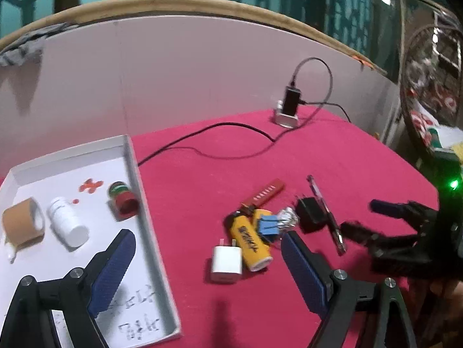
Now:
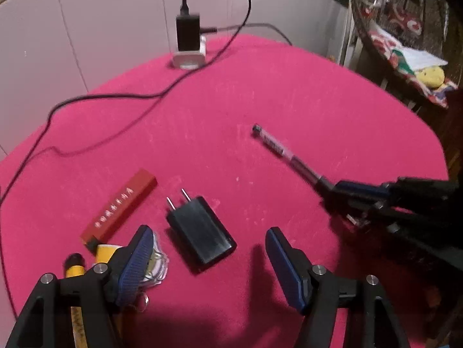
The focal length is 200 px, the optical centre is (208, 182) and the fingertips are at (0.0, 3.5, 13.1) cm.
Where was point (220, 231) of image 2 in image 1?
[323, 212]
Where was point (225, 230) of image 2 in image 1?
[324, 212]
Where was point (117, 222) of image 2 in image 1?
[266, 200]
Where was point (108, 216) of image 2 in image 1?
[261, 196]
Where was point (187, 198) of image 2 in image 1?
[306, 197]
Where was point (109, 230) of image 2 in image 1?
[263, 203]
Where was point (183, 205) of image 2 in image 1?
[305, 198]
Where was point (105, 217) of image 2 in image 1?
[259, 196]
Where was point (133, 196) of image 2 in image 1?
[275, 190]
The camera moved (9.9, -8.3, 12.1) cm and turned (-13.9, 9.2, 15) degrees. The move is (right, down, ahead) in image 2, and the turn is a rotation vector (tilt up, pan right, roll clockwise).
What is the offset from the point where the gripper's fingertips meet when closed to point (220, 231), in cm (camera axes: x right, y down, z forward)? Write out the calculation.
Same point in image 1: (323, 212)
Lens distortion: significant, but it mostly cancels in the depth
Without the rotation = (323, 212) rotated by (13.9, -9.2, -15) degrees = (282, 138)
Shift in y = 138 - 231 = -93 px
Pixels from centre = 138 - 182 = -44 px
Depth = (focal length * move down - pixels from centre * move ahead) / shift = (200 * (-8.3) - (-44) * 12.1) / (-93) = (-1660 - (-532.4)) / (-93) = -1127.6 / (-93) = 12.1 cm
Right of the camera = (x - centre x) * depth / focal length = (220 - 208) * 12.1 / 200 = 0.7 cm
Down from the camera = (y - centre y) * depth / focal length = (231 - 182) * 12.1 / 200 = 3.0 cm
From the fingertips = (right, down, depth) - fingertips = (0.7, 3.0, 12.1) - (0.0, 3.5, 13.1) = (0.7, -0.5, -1.0) cm
Between the fingers? yes
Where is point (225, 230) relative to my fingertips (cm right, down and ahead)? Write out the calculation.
Same point in image 1: (324, 212)
Lens distortion: significant, but it mostly cancels in the depth
Without the rotation = (324, 212) rotated by (13.9, -9.2, -15) degrees = (283, 138)
Shift in y = 138 - 230 = -92 px
Pixels from centre = 138 - 182 = -44 px
Depth = (focal length * move down - pixels from centre * move ahead) / shift = (200 * (-8.3) - (-44) * 12.1) / (-92) = (-1660 - (-532.4)) / (-92) = -1127.6 / (-92) = 12.3 cm
Right of the camera ~ 1.1 cm
Down from the camera ~ 3.1 cm
From the fingertips = (right, down, depth) - fingertips = (1.1, 3.1, 12.3) - (0.0, 3.5, 13.1) = (1.1, -0.4, -0.8) cm
Between the fingers? yes
